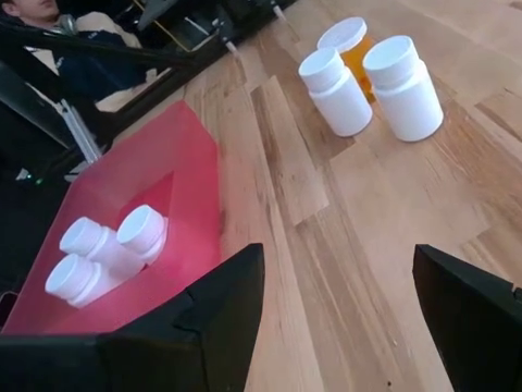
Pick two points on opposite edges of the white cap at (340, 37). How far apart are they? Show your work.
Real size: about 3.7 cm
Edge pixels: (326, 47), (364, 22)
Size in the image = sqrt((364 - 326)^2 + (47 - 22)^2) = 45 px
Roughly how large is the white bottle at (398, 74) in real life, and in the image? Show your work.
Real size: about 7.7 cm
Edge pixels: (382, 41), (427, 136)
Size in the image = sqrt((427 - 382)^2 + (136 - 41)^2) = 105 px
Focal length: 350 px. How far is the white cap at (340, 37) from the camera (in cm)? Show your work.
Distance from the camera = focal length * real size / size in the image = 350 * 3.7 / 45 = 28.8 cm
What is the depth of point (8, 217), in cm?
78.0
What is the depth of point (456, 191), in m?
0.23
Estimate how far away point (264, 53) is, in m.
0.56
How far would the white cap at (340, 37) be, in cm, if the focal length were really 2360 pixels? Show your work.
Distance from the camera = focal length * real size / size in the image = 2360 * 3.7 / 45 = 194.0 cm
